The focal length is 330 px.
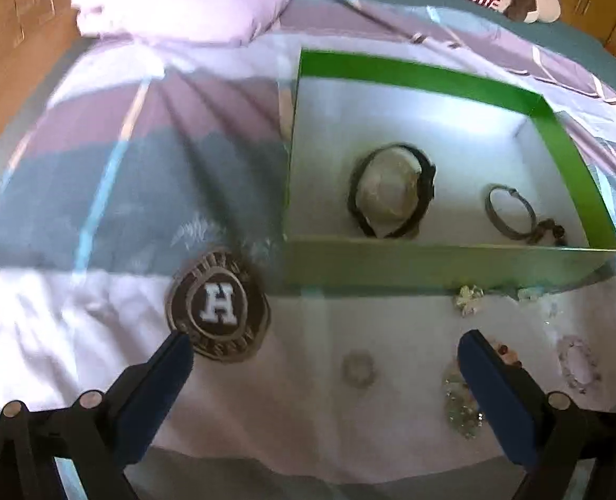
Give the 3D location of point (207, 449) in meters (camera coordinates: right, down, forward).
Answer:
(-0.065, 0.126, 0.171)

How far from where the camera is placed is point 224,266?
22.8cm

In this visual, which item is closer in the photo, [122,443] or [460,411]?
[122,443]

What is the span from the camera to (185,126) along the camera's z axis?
0.298 m

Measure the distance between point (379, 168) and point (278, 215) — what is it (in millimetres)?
88

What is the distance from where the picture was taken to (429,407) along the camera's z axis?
19.1 centimetres

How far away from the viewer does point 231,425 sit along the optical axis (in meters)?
0.180

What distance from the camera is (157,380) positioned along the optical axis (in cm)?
8.2

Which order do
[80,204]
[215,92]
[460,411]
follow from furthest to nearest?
1. [215,92]
2. [80,204]
3. [460,411]

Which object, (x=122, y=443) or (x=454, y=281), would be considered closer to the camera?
(x=122, y=443)

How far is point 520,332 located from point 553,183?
16.9 centimetres

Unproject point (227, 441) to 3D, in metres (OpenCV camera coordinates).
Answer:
(-0.052, 0.120, 0.175)

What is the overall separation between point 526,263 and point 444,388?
105 millimetres

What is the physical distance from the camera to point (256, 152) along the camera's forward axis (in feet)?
0.939

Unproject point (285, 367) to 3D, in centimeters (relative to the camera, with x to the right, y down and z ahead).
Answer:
(-1.5, 7.7, 20.2)

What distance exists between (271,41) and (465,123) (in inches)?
11.62

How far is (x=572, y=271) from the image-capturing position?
0.207m

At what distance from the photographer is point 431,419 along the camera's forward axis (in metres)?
0.187

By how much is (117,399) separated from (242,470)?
14.0 cm

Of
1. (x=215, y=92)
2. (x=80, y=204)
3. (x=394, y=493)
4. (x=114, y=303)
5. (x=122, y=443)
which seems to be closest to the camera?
(x=122, y=443)

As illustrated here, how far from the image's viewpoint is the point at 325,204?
0.264 m

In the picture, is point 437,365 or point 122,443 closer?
point 122,443

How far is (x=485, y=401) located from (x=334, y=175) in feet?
0.757
